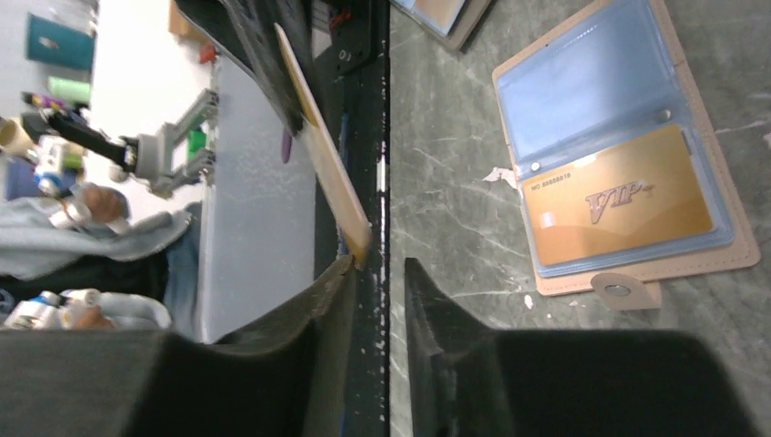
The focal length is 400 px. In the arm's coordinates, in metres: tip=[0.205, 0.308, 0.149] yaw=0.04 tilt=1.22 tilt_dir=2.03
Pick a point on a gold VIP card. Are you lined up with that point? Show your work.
Gold VIP card: at (616, 202)
Going straight down, the gripper lands at: (546, 271)
Error right in the image: about 0.041 m
Error up in the image: about 0.036 m
Image right, in the arm's axes = (cos(yaw), sin(yaw)) = (cos(0.04), sin(0.04)) = (0.999, 0.040)
Image up, in the arm's axes = (-sin(yaw), cos(yaw)) = (-0.040, 0.999)
Move = error right * image right + error up * image up = 0.041 * (0.999, 0.040) + 0.036 * (-0.040, 0.999) = (0.040, 0.038) m
Target = tip + move = (0.205, 0.308) + (0.040, 0.038) = (0.245, 0.346) m
Length of the move = sqrt(0.040^2 + 0.038^2) = 0.055 m
Lined up (within 0.02 m)? 0.055 >= 0.02, so no
